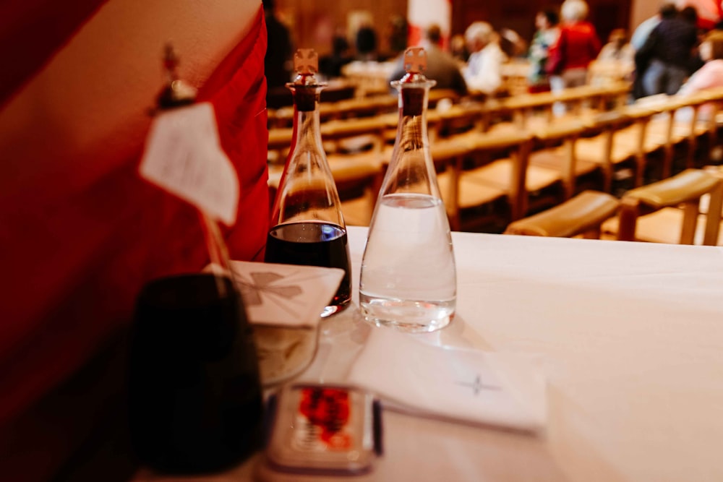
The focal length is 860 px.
how far away is the glass wine carafe at (x=191, y=358) from the camera in this shot
(Unit: centimeters) Roughly is fine. Just the number. 64
For this image, determine the depth of the folded cloth at (x=452, y=381). (Unit: centimeters) Roughly is fine. Just the number. 76
pixel (x=98, y=396) further than 200 cm from cam
(yes/no) no
